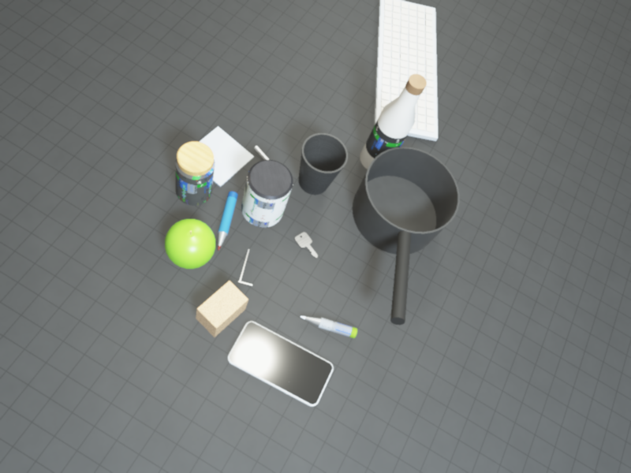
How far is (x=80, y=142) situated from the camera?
103.4 cm

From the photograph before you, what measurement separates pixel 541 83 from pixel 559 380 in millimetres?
668

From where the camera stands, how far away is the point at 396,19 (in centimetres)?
130.3

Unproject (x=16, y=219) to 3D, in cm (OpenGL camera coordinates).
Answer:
(-47.8, 2.7, -95.2)

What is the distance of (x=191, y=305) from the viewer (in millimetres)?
953

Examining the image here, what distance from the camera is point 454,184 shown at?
1047mm

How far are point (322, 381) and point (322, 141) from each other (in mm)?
409

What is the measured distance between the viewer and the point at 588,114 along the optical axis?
1.32m

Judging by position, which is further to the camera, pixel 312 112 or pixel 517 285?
pixel 312 112

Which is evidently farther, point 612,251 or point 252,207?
point 612,251

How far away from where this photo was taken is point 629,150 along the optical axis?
51.27 inches

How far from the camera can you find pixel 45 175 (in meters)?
0.99

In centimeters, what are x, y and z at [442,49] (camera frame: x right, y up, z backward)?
(27.9, 41.3, -131.4)

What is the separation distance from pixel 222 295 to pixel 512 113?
0.76 metres

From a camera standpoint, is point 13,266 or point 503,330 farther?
point 503,330

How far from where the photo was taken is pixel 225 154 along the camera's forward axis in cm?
108.0

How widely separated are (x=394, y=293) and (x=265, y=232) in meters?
0.26
